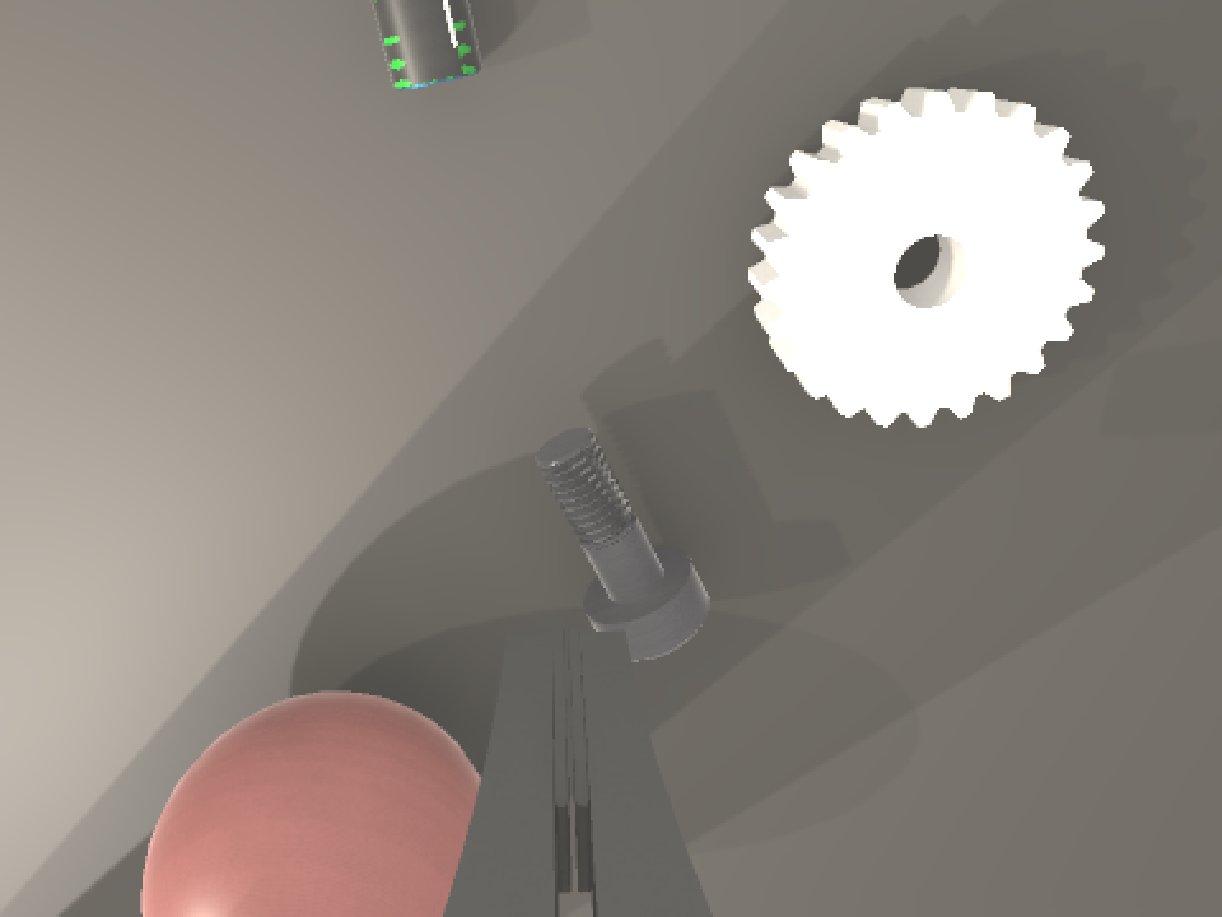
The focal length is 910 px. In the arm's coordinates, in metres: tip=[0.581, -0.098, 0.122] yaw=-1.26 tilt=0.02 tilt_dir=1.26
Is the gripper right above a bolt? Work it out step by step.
Bolt: at (622, 554)
Spot straight below the gripper: (565, 504)
Offset right in the image ≈ 0.010 m
Offset up in the image ≈ -0.007 m
Image right, in the arm's axes = (cos(yaw), sin(yaw)) = (cos(-1.26), sin(-1.26)) = (0.306, -0.952)
Image up, in the arm's axes = (-sin(yaw), cos(yaw)) = (0.952, 0.306)
Move = offset right * image right + offset up * image up = 0.010 * (0.306, -0.952) + (-0.007) * (0.952, 0.306) = (-0.004, -0.012) m
Target = tip + move = (0.581, -0.098) + (-0.004, -0.012) = (0.577, -0.110) m
Distance to move = sqrt((-0.004)^2 + (-0.012)^2) = 0.013 m
Lined up (within 0.02 m)? 0.013 < 0.02, so yes
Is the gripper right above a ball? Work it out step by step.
Ball: at (316, 816)
Spot straight below the gripper: (565, 504)
Offset right in the image ≈ -0.043 m
Offset up in the image ≈ -0.038 m
Image right, in the arm's axes = (cos(yaw), sin(yaw)) = (cos(-1.26), sin(-1.26)) = (0.306, -0.952)
Image up, in the arm's axes = (-sin(yaw), cos(yaw)) = (0.952, 0.306)
Move = offset right * image right + offset up * image up = -0.043 * (0.306, -0.952) + (-0.038) * (0.952, 0.306) = (-0.049, 0.029) m
Target = tip + move = (0.581, -0.098) + (-0.049, 0.029) = (0.532, -0.069) m
Distance to move = sqrt((-0.049)^2 + 0.029^2) = 0.057 m
Lined up (within 0.02 m)? 0.057 >= 0.02, so no
